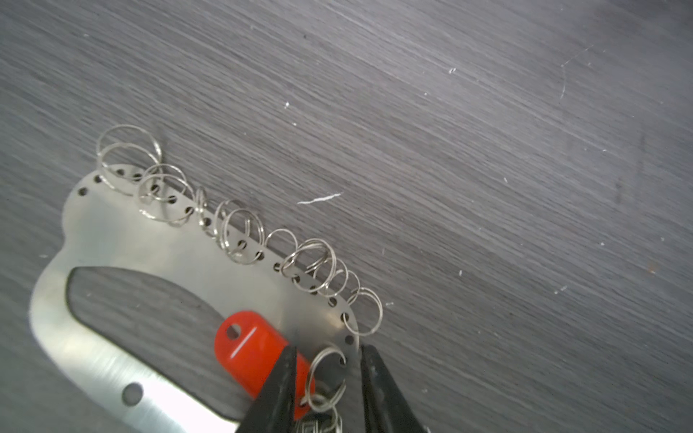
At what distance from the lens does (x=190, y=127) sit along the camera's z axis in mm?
131

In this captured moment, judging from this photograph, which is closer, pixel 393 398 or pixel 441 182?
pixel 393 398

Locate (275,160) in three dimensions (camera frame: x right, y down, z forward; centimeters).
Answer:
(-3.0, -3.0, 13.3)

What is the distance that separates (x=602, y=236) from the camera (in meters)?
0.147

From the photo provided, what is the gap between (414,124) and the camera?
0.150m

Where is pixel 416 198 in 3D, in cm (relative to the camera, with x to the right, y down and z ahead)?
(4.9, -1.1, 13.8)

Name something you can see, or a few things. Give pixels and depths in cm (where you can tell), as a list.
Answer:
- keyring (142,210)
- red tag (251,355): 10.3 cm

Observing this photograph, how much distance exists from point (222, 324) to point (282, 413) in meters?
0.055

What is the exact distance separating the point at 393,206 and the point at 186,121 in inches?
4.79

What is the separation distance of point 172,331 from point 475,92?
217 millimetres

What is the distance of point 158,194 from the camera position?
121 millimetres

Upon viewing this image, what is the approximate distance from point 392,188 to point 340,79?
0.073 metres

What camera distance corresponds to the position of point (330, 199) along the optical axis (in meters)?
0.131

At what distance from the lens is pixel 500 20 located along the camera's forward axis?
18.3 cm

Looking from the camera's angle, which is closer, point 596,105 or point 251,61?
point 251,61

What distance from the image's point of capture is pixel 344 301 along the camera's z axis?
0.392 ft

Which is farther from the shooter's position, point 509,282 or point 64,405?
point 509,282

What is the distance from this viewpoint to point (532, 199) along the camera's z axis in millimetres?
147
